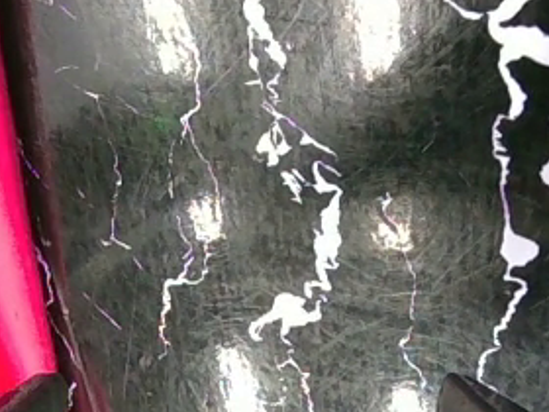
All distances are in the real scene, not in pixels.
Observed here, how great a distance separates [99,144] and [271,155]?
0.05 m

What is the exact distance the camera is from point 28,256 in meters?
0.21

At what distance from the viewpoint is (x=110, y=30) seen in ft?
0.56

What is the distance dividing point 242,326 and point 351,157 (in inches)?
2.26

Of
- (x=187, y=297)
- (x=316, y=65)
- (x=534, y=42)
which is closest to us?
(x=534, y=42)

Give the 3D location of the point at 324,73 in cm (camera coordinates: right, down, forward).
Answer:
(0.9, -2.5, 15.1)

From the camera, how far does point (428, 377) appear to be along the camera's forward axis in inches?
6.68

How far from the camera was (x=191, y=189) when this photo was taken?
0.18 meters

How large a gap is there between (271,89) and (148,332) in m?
0.08

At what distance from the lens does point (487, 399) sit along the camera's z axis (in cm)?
12.6

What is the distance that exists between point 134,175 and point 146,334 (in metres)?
0.05

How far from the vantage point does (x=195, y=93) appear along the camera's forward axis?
0.548ft

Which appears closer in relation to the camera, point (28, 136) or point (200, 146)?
point (200, 146)

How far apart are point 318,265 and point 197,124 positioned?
0.04 metres

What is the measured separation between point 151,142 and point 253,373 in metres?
0.06

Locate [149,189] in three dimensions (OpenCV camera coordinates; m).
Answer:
(-0.030, -0.004, 0.185)

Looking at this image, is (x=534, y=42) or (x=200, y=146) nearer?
(x=534, y=42)

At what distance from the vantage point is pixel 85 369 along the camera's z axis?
23.0 centimetres

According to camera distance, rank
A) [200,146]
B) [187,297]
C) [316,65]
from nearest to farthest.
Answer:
[316,65] < [200,146] < [187,297]

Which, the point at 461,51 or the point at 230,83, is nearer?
the point at 461,51

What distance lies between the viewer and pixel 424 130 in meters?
0.15

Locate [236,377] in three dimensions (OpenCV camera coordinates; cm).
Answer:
(-1.0, 4.5, 19.9)

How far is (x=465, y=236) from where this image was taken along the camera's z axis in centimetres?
15.1
